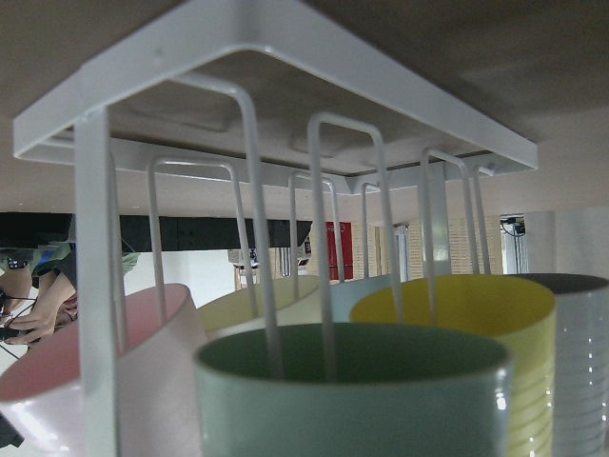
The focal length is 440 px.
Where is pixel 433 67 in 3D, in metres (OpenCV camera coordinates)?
(0.039, -0.050, 0.134)

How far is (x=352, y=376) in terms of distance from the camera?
14.8 cm

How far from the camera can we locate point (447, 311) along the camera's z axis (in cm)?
19.6

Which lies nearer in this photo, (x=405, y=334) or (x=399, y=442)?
(x=399, y=442)

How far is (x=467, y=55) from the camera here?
127 millimetres

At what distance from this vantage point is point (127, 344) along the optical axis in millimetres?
166

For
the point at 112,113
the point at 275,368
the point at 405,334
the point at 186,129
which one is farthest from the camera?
the point at 186,129

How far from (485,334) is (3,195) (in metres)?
0.355

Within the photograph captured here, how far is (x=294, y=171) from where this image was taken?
0.916 ft

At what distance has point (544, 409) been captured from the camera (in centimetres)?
14.8

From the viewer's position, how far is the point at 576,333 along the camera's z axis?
0.187m

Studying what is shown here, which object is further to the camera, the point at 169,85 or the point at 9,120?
the point at 9,120

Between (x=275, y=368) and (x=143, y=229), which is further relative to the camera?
(x=143, y=229)

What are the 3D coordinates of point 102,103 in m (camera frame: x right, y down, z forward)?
(-0.052, -0.033, 0.114)

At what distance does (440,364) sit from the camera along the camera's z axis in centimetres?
13.2

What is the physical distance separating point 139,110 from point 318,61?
0.090 m

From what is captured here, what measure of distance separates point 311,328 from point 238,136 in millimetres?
100

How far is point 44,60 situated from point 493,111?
161mm

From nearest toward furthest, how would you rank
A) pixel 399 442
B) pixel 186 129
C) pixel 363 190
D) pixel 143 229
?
pixel 399 442
pixel 186 129
pixel 363 190
pixel 143 229

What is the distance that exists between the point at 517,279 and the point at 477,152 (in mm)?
112

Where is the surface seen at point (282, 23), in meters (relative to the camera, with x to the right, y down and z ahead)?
(-0.005, -0.041, 0.088)

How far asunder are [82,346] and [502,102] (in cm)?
16.7

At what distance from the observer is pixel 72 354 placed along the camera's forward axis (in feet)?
0.554
